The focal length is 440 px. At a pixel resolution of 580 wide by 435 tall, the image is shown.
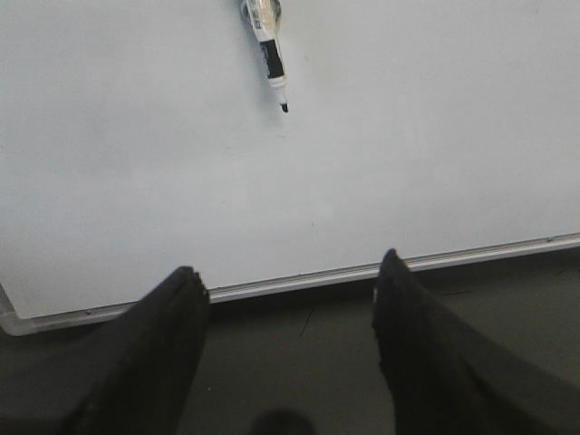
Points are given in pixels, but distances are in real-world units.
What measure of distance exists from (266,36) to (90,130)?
0.555ft

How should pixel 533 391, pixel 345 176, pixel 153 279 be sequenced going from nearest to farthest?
1. pixel 533 391
2. pixel 345 176
3. pixel 153 279

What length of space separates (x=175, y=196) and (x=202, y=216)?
0.104 ft

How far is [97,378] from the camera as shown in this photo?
0.221 ft

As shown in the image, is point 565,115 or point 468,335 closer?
point 468,335

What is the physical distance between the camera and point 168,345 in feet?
0.303

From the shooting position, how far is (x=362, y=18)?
1.162 feet

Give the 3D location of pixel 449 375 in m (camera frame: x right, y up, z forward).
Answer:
(0.027, -0.030, 0.076)

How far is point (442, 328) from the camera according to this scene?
0.277 feet

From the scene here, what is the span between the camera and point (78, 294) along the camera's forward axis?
44.9 cm

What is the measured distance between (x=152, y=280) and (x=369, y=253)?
222mm

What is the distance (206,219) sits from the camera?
1.388 feet

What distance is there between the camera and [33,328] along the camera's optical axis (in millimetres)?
462

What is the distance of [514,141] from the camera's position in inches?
16.36

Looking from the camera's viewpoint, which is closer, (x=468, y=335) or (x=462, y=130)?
(x=468, y=335)

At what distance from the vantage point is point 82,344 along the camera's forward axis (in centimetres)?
7.9

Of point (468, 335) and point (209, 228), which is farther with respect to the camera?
point (209, 228)

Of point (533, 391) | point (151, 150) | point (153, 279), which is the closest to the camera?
point (533, 391)

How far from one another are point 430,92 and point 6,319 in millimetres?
468

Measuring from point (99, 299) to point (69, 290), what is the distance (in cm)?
2.9

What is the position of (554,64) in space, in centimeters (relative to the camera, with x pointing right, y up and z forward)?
(22.6, 11.4, 38.5)

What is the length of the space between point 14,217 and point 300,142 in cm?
26.6

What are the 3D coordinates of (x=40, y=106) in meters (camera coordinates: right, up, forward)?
(-0.202, 0.073, 0.362)
